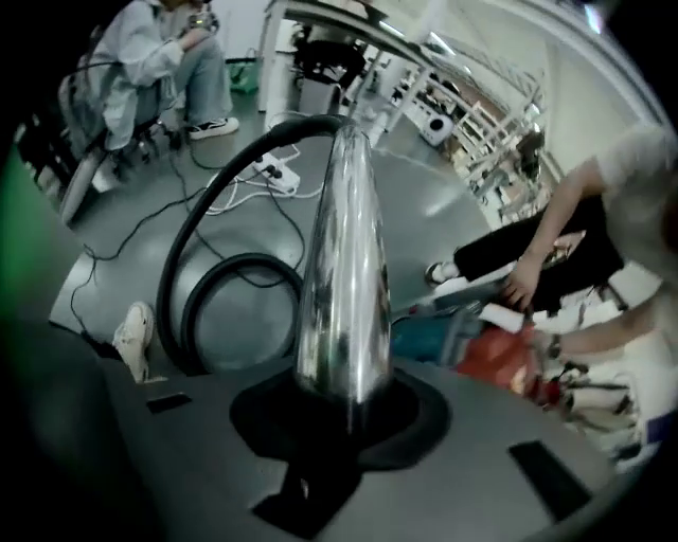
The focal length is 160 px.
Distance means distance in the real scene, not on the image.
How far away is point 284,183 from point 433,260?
83.8 centimetres

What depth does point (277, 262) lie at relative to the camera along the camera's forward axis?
458mm

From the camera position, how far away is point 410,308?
2.156 feet

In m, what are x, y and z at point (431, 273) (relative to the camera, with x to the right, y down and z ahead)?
(0.439, -0.004, 0.743)

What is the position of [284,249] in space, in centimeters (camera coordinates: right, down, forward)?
(-20.0, -8.5, 51.8)

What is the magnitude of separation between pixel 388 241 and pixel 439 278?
1.047ft

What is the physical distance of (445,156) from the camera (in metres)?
1.736

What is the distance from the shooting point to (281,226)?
53.5 centimetres

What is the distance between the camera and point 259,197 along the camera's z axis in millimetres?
532

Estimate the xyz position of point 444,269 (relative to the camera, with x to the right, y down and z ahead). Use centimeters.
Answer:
(49.7, -2.5, 71.6)

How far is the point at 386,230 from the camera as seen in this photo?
738mm

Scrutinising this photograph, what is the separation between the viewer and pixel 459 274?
69.2cm

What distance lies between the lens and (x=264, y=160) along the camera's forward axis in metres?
0.541

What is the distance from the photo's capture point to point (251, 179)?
0.534 metres

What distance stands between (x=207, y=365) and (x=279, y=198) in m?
0.616
